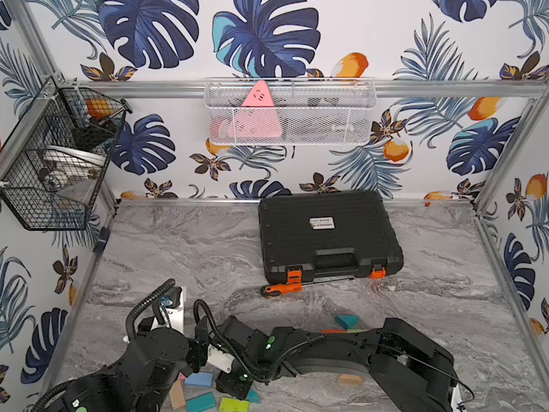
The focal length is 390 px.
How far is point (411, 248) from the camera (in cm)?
112.7
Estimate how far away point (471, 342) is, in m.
0.946
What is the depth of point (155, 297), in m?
0.437
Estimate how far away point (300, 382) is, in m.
0.878
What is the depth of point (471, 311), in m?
0.998
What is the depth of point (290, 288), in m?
1.022
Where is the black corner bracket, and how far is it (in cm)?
(105, 231), 116.3 cm
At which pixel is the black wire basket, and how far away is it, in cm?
(47, 175), 84.9 cm
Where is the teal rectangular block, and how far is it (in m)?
(201, 403), 0.847 m
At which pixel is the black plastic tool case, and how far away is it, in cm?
(308, 235), 108.5 cm
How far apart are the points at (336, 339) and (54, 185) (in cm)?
70.1
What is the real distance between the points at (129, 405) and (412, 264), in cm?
84.8
